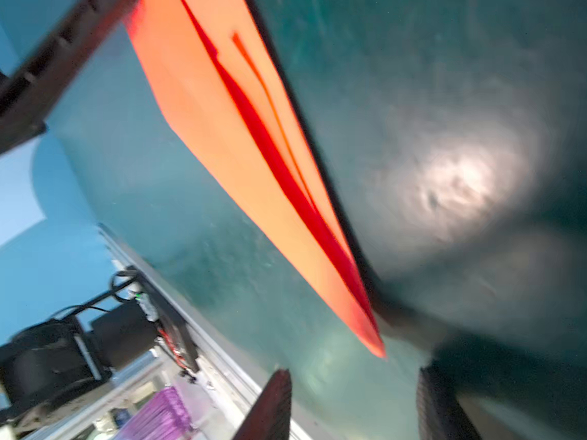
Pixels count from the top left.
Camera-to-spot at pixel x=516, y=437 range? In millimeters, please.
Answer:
73 mm.
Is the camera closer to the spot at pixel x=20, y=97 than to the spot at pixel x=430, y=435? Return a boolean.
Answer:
False
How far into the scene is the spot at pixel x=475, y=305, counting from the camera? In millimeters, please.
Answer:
67 mm.
